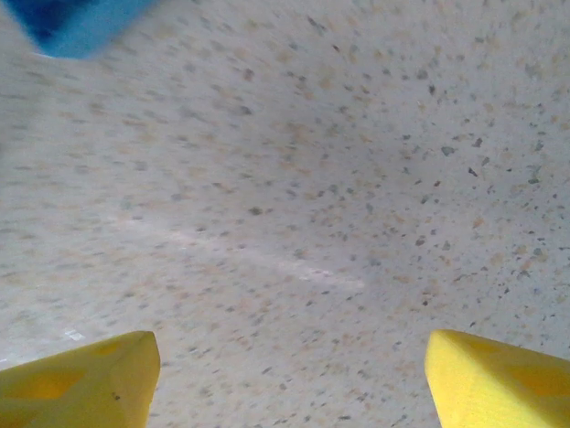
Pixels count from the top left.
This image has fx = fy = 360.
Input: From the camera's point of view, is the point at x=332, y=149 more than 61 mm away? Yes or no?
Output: Yes
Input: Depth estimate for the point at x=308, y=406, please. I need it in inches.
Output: 6.6 in
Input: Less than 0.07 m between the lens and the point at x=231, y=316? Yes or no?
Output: No
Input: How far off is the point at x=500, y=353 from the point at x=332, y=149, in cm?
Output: 7.8 cm
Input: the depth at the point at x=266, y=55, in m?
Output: 0.116 m
